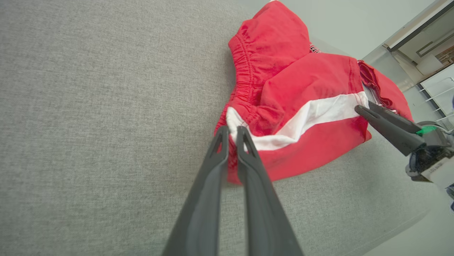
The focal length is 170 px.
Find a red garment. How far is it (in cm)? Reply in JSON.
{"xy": [298, 92], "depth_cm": 17.9}
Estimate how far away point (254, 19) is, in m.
0.212
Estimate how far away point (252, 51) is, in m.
0.189
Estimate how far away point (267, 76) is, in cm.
18.4
